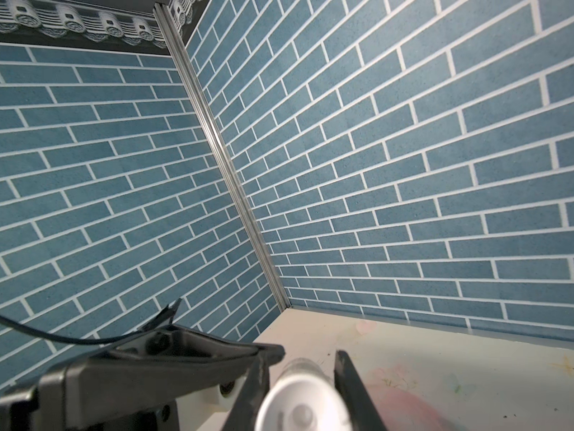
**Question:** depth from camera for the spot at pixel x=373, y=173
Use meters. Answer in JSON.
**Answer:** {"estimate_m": 0.499}

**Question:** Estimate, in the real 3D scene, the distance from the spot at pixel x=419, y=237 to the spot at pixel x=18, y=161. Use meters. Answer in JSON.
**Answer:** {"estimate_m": 0.817}

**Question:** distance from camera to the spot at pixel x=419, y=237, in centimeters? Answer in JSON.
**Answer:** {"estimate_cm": 47.9}

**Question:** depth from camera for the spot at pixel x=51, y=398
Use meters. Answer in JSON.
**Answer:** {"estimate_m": 0.093}

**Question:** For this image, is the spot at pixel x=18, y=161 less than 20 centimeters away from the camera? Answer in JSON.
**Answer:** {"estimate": false}

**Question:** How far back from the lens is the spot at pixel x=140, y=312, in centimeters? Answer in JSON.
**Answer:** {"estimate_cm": 60.2}

